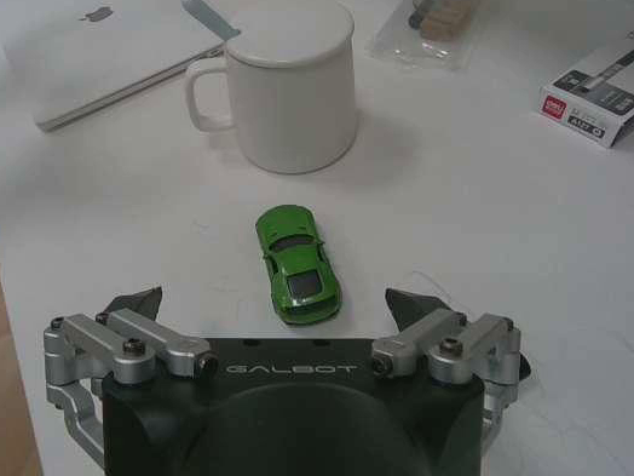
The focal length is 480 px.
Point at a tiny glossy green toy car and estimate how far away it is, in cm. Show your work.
Pixel: (297, 264)
Opposite edges: (267, 273), (327, 256)
Size in pixels = sqrt((327 - 267)^2 + (273 - 256)^2) = 62 px
Actual size: about 3.6 cm
Distance = focal length * actual size / size in pixels = 480 * 3.6 / 62 = 27.9 cm
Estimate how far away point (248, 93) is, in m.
0.31
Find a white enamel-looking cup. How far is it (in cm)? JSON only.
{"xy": [288, 81], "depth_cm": 28.9}
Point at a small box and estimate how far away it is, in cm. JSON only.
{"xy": [603, 92], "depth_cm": 32.6}
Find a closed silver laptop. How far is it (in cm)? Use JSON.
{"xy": [107, 30], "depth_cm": 50.7}
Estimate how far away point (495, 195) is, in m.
0.31
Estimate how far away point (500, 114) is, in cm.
35.8
